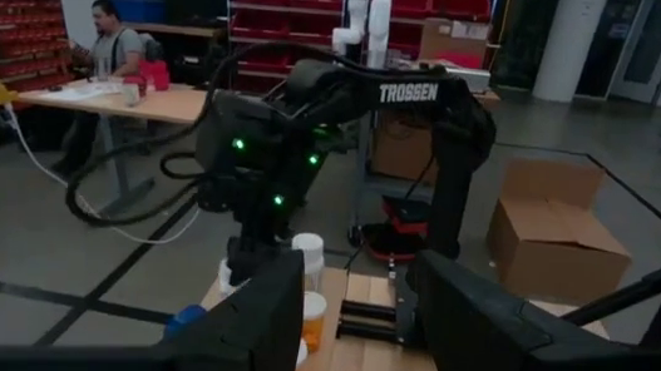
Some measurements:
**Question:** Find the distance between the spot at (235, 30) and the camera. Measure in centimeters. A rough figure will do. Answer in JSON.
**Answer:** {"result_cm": 443}

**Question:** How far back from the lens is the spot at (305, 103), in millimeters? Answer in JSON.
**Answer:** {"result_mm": 402}

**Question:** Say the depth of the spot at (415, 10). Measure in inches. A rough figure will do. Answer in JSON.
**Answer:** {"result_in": 166}

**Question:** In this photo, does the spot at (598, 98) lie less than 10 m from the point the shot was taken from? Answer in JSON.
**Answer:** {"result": true}

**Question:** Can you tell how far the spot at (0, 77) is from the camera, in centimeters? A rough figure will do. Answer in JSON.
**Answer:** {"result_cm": 359}

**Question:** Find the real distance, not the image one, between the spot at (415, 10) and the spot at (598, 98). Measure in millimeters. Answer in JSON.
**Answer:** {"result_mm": 4134}

